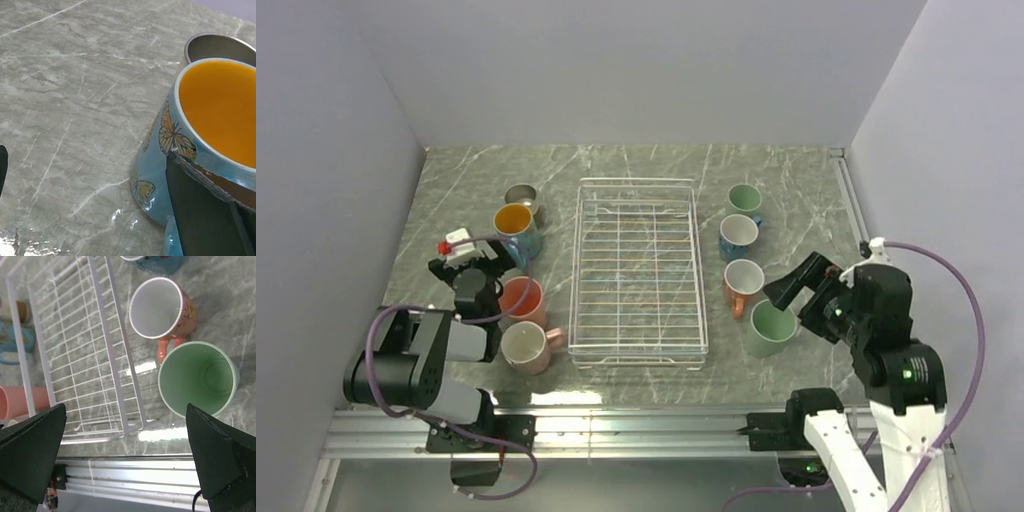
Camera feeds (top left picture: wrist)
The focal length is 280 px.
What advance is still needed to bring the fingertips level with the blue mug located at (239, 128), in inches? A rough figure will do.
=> Roughly 2 inches.
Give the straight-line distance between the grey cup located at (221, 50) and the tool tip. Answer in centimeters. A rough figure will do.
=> Roughly 19 centimeters.
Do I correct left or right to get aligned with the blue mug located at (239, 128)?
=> Right.
